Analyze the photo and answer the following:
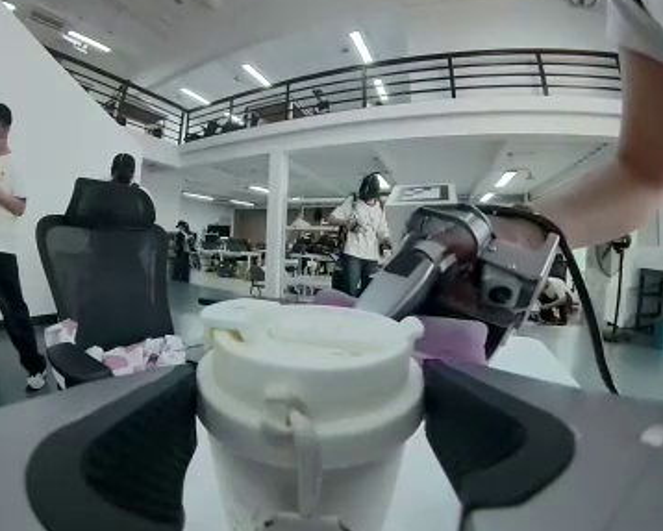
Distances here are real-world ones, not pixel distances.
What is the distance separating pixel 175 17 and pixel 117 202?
21.967 ft

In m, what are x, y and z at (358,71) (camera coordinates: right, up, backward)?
(0.472, 3.124, -3.871)

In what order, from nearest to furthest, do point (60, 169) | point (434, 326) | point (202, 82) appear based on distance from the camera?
1. point (434, 326)
2. point (60, 169)
3. point (202, 82)

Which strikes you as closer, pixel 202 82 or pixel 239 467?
pixel 239 467

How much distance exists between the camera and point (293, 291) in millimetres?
4962

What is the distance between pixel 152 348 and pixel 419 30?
5399 mm

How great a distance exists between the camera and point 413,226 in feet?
0.751

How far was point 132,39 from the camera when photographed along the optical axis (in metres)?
4.344

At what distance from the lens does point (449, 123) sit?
3.122 metres

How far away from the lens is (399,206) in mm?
242

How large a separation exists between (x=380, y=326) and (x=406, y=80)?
15.432 feet

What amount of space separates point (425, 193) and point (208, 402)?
236mm

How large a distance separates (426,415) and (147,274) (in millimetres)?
1134

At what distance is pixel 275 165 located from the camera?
411.3 centimetres

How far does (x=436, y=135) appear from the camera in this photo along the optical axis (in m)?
3.235

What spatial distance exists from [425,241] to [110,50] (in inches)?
333.86

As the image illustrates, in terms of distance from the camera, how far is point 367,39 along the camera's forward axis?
4742mm

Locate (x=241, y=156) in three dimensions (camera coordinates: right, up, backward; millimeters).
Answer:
(-1523, 1847, -4360)

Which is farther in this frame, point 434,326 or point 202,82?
point 202,82

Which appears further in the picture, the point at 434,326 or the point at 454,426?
the point at 434,326

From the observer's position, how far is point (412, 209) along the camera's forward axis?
23.9cm

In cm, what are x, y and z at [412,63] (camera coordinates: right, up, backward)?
(129.8, 309.4, -360.8)

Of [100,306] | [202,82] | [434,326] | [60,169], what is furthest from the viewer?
[202,82]
